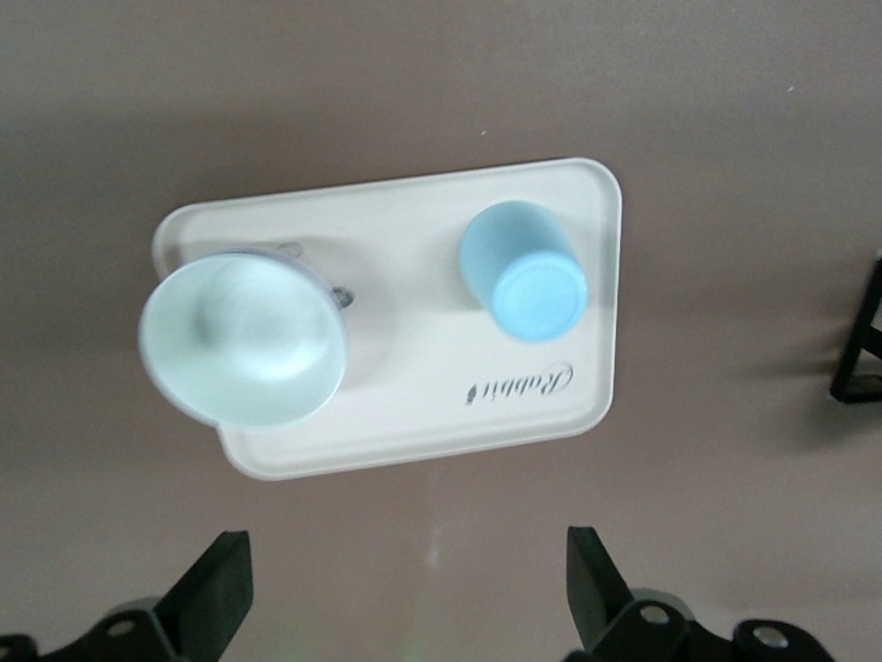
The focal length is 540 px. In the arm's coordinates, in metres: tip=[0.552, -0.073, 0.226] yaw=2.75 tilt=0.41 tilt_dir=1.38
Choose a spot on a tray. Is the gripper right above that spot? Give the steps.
Tray: at (414, 414)
Spot straight below the gripper: (398, 269)
Gap right in the image ≈ 0.004 m
Gap up in the image ≈ -0.123 m
Image right, in the arm's axes = (cos(yaw), sin(yaw)) = (cos(2.75), sin(2.75)) = (-0.924, 0.382)
Image up, in the arm's axes = (-sin(yaw), cos(yaw)) = (-0.382, -0.924)
Move = gap right · image right + gap up · image up = 0.004 · (-0.924, 0.382) + (-0.123) · (-0.382, -0.924) = (0.043, 0.115) m
Target = tip + move = (0.552, -0.073) + (0.043, 0.115) = (0.595, 0.042) m
Distance to move = √(0.043² + 0.115²) = 0.123 m
Lined up (within 0.02 m)? 0.123 ≥ 0.02, so no
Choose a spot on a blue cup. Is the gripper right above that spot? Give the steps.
Blue cup: at (525, 271)
Spot straight below the gripper: (398, 269)
Gap right in the image ≈ 0.069 m
Gap up in the image ≈ 0.026 m
Image right, in the arm's axes = (cos(yaw), sin(yaw)) = (cos(2.75), sin(2.75)) = (-0.924, 0.382)
Image up, in the arm's axes = (-sin(yaw), cos(yaw)) = (-0.382, -0.924)
Move = gap right · image right + gap up · image up = 0.069 · (-0.924, 0.382) + 0.026 · (-0.382, -0.924) = (-0.074, 0.002) m
Target = tip + move = (0.552, -0.073) + (-0.074, 0.002) = (0.478, -0.071) m
Distance to move = √((-0.074)² + 0.002²) = 0.074 m
Lined up (within 0.02 m)? 0.074 ≥ 0.02, so no
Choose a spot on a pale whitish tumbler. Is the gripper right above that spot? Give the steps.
Pale whitish tumbler: at (244, 337)
Spot straight below the gripper: (398, 269)
Gap right in the image ≈ -0.108 m
Gap up in the image ≈ -0.036 m
Image right, in the arm's axes = (cos(yaw), sin(yaw)) = (cos(2.75), sin(2.75)) = (-0.924, 0.382)
Image up, in the arm's axes = (-sin(yaw), cos(yaw)) = (-0.382, -0.924)
Move = gap right · image right + gap up · image up = -0.108 · (-0.924, 0.382) + (-0.036) · (-0.382, -0.924) = (0.114, -0.008) m
Target = tip + move = (0.552, -0.073) + (0.114, -0.008) = (0.666, -0.081) m
Distance to move = √(0.114² + (-0.008)²) = 0.114 m
Lined up (within 0.02 m)? 0.114 ≥ 0.02, so no
